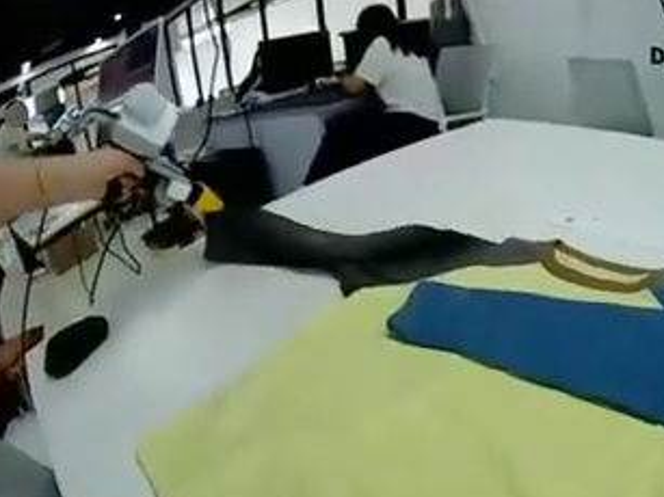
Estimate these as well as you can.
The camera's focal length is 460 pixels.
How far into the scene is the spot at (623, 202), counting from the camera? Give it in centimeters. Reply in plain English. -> I'd estimate 53 centimeters.
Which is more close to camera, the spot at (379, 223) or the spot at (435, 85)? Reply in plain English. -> It looks like the spot at (379, 223) is nearer.
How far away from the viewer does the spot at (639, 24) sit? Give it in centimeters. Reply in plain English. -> I'd estimate 188 centimeters.
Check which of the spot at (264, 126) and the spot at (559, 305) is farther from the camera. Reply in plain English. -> It's the spot at (264, 126).
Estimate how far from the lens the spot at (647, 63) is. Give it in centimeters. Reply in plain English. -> Looks like 193 centimeters.
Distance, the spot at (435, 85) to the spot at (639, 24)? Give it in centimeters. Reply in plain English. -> Just about 121 centimeters.
